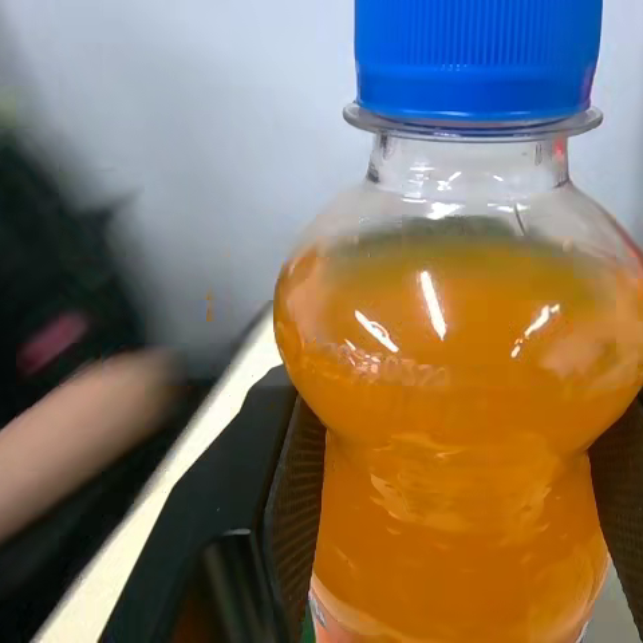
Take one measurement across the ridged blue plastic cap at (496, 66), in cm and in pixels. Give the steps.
Physical span ≈ 2.8 cm
Endpoints: (355, 66), (595, 66)
Apparent span = 595 - 355 = 240 px
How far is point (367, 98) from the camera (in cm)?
6.4
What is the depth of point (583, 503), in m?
0.084
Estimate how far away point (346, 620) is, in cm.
9.3
